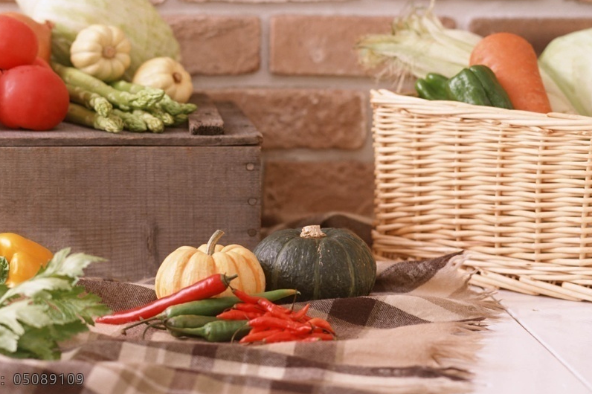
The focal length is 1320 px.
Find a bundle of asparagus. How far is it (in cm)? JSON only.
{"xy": [120, 104], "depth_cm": 140.4}
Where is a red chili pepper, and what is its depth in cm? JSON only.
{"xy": [172, 299], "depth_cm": 121.9}
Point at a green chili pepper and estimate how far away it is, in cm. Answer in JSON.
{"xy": [211, 305], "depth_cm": 120.4}
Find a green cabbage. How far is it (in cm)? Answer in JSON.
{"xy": [91, 4], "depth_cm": 150.1}
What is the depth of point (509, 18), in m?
1.628
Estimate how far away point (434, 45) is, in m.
1.493
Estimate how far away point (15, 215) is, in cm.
134.3
